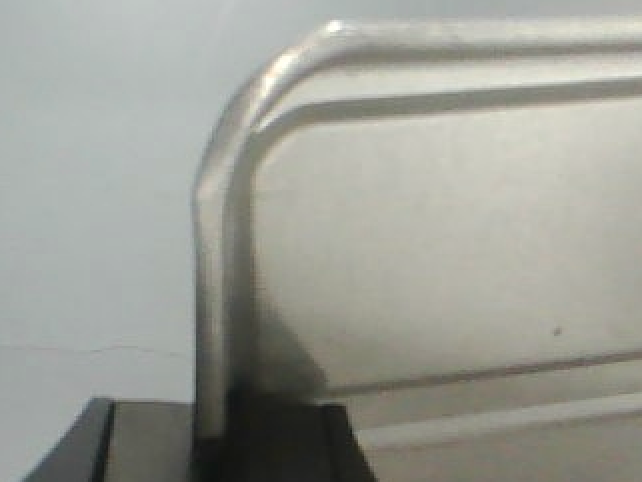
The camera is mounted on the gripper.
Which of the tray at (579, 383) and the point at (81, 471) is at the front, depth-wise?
The point at (81, 471).
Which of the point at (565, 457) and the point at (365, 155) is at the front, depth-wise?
The point at (365, 155).
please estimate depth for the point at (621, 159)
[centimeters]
15.2cm.
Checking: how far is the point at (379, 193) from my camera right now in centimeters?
13.6cm.
